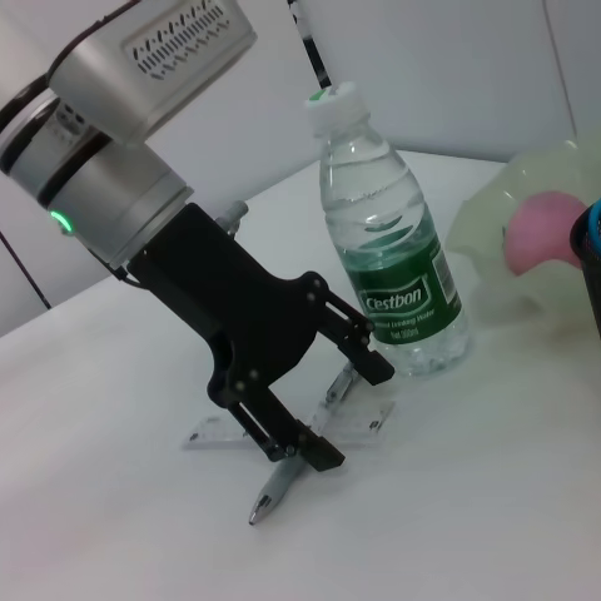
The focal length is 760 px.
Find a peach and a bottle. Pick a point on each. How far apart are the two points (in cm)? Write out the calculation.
Peach: pixel (544, 229), depth ≈ 46.6 cm
Bottle: pixel (391, 249), depth ≈ 42.3 cm
Difference in the image plane ≈ 9.6 cm
Depth difference = 46.6 − 42.3 = 4.3 cm
Distance = √(difference in the image plane² + depth difference²) = √(9.6² + 4.3²) = 10.5 cm
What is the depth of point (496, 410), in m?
0.417
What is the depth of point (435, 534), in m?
0.356
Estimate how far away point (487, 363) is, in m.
0.456
